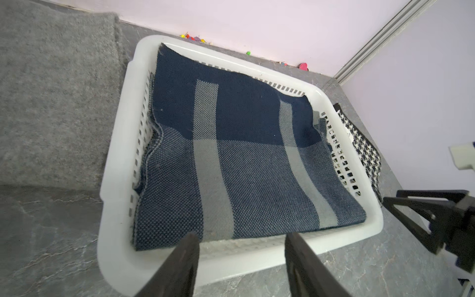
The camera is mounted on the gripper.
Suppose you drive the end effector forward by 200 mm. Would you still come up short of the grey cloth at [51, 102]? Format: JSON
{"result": false}

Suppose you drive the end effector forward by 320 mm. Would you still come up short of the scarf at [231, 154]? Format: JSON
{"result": false}

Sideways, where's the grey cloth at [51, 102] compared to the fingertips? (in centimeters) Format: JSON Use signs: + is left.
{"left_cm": 22.0}

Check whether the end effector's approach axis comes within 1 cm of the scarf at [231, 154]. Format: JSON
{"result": false}

